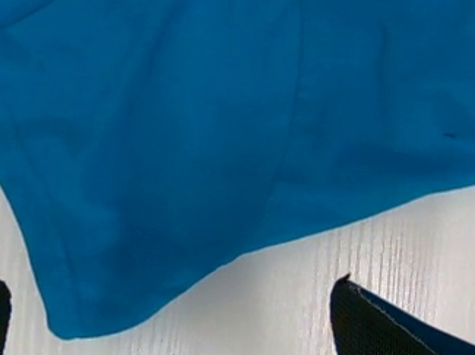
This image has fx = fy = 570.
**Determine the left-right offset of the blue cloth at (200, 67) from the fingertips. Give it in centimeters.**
About 1.3 centimeters right, I think.

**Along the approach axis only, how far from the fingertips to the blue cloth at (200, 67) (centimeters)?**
About 14.3 centimeters.

